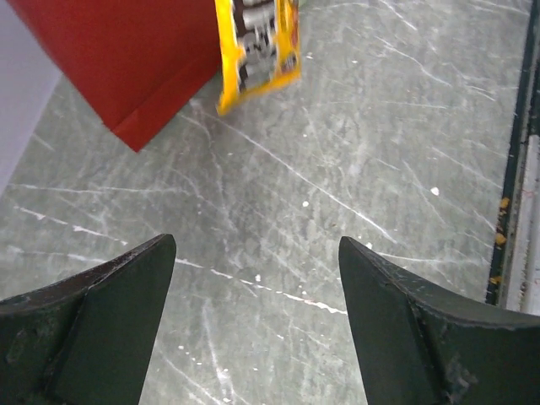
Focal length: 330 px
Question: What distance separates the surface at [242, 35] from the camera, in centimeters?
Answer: 17.4 cm

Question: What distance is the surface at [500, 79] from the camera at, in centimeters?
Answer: 42.7 cm

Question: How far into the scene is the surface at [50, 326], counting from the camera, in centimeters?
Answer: 6.5 cm

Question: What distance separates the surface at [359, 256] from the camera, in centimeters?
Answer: 11.6 cm

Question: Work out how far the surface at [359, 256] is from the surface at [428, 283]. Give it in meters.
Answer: 0.028 m

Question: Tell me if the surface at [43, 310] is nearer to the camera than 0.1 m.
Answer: Yes

